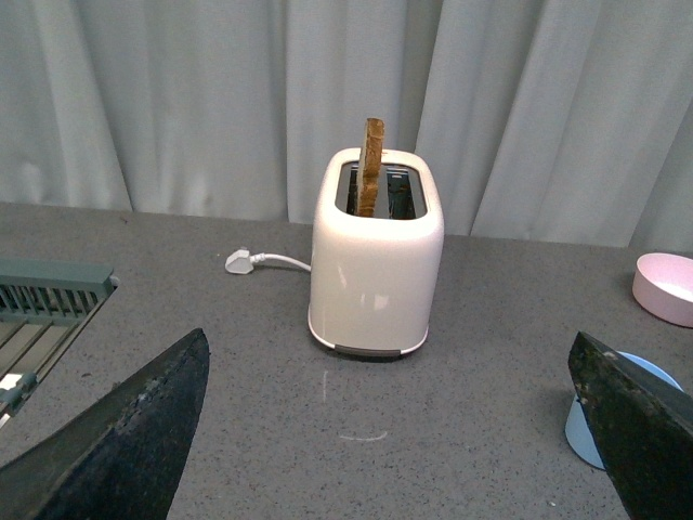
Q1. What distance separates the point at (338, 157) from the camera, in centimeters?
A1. Maybe 52.5cm.

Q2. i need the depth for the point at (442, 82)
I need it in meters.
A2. About 0.588m from the camera.

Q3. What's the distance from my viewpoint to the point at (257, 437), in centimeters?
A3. That's 39.4cm.

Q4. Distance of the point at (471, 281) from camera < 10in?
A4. no

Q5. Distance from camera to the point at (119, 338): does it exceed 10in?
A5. yes

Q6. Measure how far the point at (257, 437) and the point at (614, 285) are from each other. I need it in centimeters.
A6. It comes to 54.4cm.

